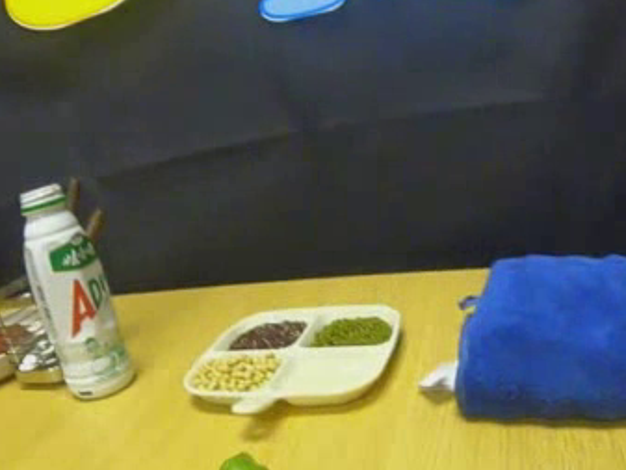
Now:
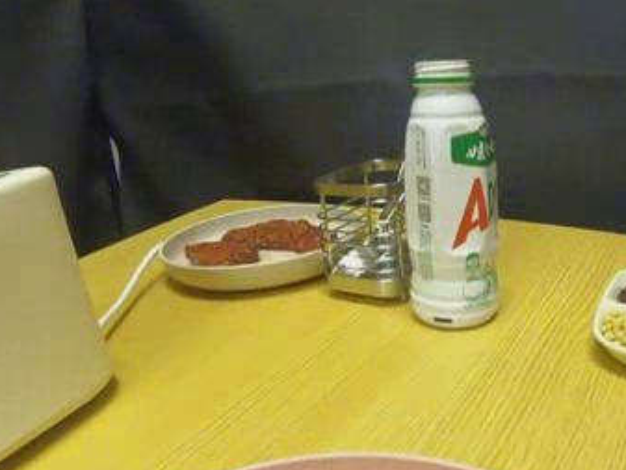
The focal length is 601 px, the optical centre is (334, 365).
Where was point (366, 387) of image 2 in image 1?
[19, 456]
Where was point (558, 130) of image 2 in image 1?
[218, 199]
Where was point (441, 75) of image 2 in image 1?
[39, 201]
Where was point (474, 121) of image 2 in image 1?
[67, 234]
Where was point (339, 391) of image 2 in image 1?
[1, 461]
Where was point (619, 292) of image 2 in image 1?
[230, 341]
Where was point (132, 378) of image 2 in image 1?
out of view
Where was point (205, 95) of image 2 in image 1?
out of view
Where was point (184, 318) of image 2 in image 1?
out of view
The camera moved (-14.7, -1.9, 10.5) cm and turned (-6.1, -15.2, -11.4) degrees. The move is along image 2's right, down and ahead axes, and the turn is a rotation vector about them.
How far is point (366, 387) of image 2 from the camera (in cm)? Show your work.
Match in image 1: (19, 456)
Lens distortion: too large to triangulate
Depth ≈ 34.6 cm
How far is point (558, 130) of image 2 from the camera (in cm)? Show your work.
Match in image 1: (218, 199)
Lens distortion: too large to triangulate
Depth ≈ 57.6 cm
